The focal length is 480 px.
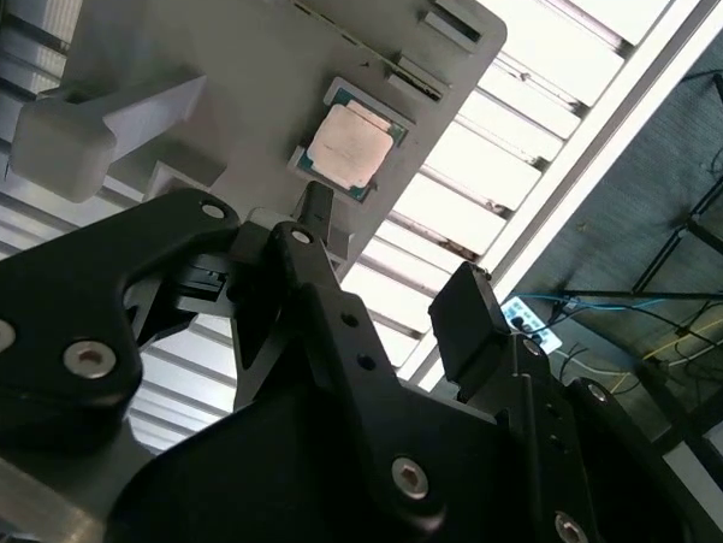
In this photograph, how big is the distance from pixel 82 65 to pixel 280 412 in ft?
0.979

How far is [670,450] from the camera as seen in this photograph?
1.535 meters

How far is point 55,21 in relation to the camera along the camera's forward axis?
27.6cm

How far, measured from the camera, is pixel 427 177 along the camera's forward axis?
12.58 inches

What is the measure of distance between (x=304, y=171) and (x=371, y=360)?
23.3 cm

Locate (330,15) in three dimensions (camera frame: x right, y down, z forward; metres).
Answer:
(-0.018, -0.146, 0.268)

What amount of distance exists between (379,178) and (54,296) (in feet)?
0.842

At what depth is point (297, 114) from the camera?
0.968ft

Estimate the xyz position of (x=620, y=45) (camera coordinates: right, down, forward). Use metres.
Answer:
(0.154, -0.135, 0.280)

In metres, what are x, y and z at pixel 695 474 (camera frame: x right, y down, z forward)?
(1.024, 0.623, 1.449)

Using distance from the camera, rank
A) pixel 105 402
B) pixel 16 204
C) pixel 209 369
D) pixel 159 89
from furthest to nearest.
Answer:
pixel 209 369 > pixel 16 204 > pixel 159 89 > pixel 105 402

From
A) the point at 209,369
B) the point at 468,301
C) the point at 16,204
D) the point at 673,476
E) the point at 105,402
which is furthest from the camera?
the point at 209,369

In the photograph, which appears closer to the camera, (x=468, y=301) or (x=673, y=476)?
(x=673, y=476)

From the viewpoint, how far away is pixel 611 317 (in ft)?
4.339

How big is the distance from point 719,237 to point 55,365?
1.517 meters

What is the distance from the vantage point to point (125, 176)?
1.036 ft

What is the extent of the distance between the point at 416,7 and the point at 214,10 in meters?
0.115

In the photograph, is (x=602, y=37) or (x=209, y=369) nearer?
(x=602, y=37)

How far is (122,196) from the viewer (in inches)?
12.95

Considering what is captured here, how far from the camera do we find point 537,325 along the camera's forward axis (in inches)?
53.27

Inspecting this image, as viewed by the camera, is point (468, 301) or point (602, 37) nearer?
point (468, 301)

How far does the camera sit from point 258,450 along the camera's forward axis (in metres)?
0.067
